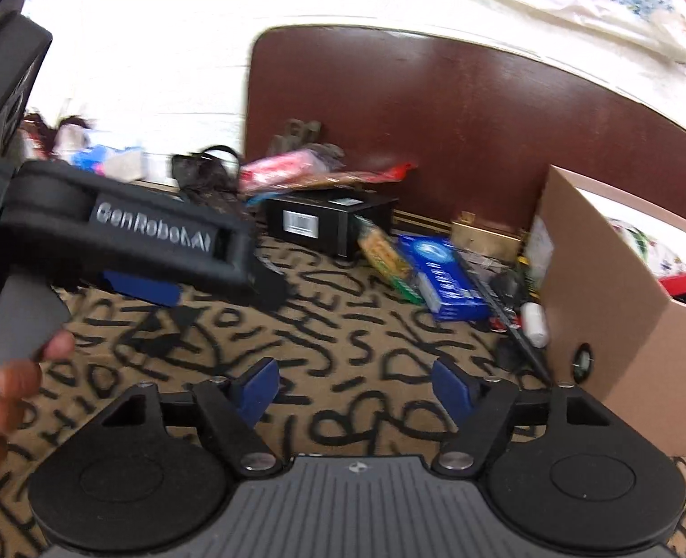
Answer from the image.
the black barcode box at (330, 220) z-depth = 30.2 centimetres.
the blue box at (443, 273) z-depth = 27.9 centimetres.
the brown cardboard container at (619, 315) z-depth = 13.1 centimetres.
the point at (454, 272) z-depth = 28.4 centimetres.
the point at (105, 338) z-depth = 19.7 centimetres.
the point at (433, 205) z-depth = 39.0 centimetres.
